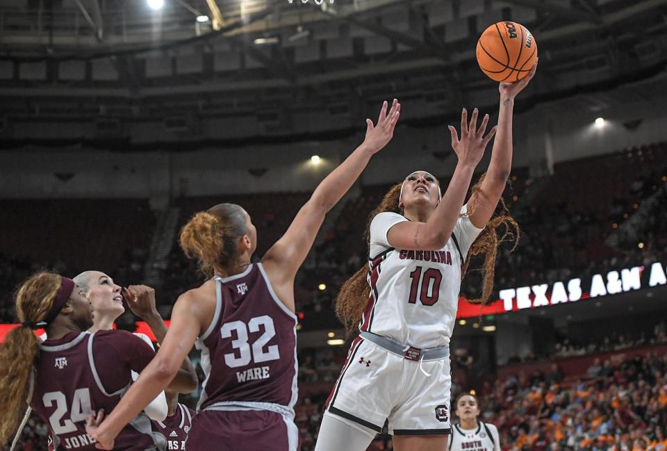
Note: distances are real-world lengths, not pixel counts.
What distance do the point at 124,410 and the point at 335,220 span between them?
26989 millimetres

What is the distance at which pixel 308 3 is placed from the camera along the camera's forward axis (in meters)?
22.8

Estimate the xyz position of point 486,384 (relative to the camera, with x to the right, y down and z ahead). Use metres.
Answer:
(4.51, 4.69, 23.34)

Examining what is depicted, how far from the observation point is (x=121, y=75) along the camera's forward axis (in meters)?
26.8

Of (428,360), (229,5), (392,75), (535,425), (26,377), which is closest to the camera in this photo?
(26,377)

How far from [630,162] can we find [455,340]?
855cm

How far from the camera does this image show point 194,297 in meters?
3.37

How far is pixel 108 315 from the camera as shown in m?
4.84

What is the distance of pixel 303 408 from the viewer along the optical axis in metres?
24.4

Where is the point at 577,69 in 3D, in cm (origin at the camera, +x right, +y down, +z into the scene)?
(844, -538, 2741)

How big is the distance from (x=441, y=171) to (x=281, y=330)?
2715 cm

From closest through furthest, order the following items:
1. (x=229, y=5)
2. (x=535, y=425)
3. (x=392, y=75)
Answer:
1. (x=535, y=425)
2. (x=229, y=5)
3. (x=392, y=75)

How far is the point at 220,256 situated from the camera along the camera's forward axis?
351 cm

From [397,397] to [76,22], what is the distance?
22.4 m

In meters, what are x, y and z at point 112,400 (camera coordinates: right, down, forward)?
(-0.99, 0.78, 3.55)

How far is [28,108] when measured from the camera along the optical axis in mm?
29391

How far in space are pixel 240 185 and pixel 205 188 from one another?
1390mm

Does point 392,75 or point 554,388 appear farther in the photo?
point 392,75

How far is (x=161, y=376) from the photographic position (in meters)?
3.20

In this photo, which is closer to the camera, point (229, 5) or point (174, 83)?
point (229, 5)

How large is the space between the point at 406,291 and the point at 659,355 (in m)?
17.6

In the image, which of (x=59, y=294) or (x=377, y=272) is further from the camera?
(x=377, y=272)

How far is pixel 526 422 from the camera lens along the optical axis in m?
19.4
